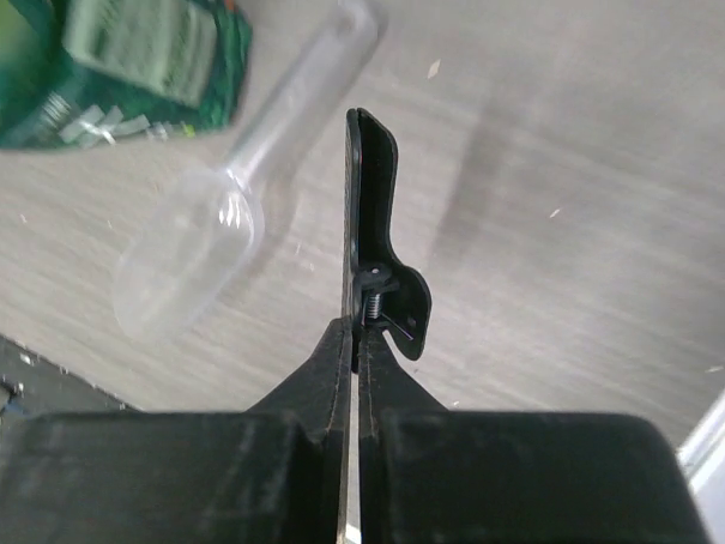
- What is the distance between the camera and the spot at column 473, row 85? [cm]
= 25.0
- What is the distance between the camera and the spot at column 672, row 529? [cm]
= 2.9
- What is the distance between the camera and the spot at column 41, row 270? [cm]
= 35.4
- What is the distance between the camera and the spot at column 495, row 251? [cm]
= 26.8
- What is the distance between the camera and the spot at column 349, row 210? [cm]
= 12.7
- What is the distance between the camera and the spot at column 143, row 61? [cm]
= 21.9
